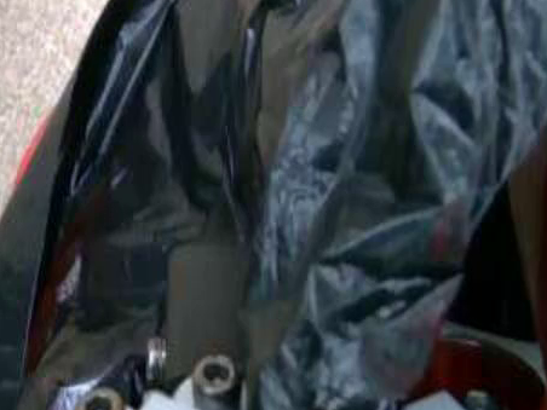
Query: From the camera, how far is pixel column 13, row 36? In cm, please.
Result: approximately 34.6 cm
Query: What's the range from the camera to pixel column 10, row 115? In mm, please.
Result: approximately 337 mm
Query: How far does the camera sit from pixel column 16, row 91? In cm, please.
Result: approximately 34.1 cm
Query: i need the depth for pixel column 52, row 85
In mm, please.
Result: approximately 355 mm
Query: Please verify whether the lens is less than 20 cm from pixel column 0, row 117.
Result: no
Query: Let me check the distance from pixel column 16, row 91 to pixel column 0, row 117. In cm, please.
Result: approximately 1.6 cm
